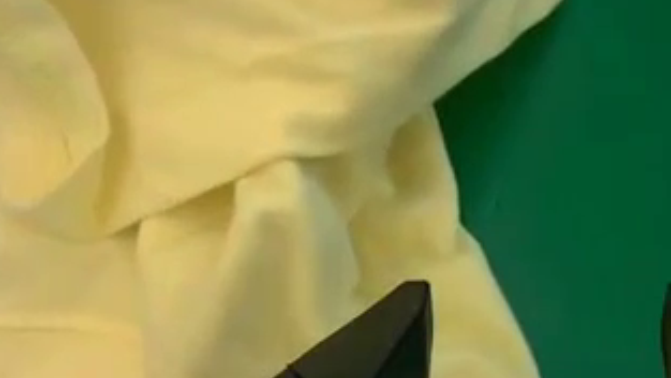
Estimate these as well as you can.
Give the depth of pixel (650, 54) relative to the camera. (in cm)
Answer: 20.7 centimeters
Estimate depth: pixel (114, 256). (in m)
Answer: 0.174 meters
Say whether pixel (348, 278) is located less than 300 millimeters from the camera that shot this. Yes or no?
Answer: Yes
